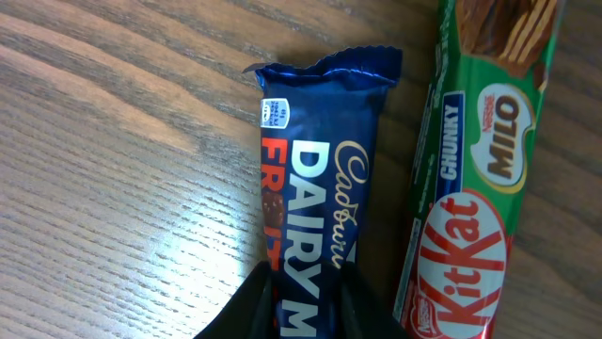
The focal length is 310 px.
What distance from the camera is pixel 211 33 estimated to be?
0.319 feet

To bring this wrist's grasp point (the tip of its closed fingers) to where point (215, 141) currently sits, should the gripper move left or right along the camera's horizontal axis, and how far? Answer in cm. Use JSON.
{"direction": "left", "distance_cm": 2.8}

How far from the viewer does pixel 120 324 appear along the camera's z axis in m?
0.108

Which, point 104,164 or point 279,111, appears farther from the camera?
point 104,164

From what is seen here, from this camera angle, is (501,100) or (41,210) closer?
(501,100)

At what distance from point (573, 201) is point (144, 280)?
0.479 feet

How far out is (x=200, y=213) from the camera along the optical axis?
0.338 feet

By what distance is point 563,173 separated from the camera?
97 millimetres

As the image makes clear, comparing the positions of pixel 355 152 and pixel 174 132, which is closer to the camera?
pixel 355 152

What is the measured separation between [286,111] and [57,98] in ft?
0.271

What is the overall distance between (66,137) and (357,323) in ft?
0.356

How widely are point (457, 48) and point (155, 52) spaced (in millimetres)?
90

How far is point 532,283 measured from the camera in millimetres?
101

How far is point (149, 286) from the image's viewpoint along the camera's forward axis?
0.106 meters

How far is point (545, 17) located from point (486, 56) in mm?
16

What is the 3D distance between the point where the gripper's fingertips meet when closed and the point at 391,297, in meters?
0.031

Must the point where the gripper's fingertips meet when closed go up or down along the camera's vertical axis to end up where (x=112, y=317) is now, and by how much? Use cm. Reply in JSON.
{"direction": "down", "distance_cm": 1.9}

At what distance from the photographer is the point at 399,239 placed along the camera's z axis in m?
0.099

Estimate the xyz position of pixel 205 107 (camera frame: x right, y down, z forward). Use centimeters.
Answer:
(-3.2, -2.0, 10.0)

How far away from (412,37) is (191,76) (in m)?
0.071

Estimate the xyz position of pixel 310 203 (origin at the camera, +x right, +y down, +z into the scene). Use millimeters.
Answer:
(2, 8, 78)

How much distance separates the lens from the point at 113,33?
98 mm

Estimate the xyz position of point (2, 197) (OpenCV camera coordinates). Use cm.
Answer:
(-10.5, 0.9, 10.5)

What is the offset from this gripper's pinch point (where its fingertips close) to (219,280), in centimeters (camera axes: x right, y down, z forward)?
(-2.8, 0.4, 1.0)

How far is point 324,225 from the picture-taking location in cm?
7.8
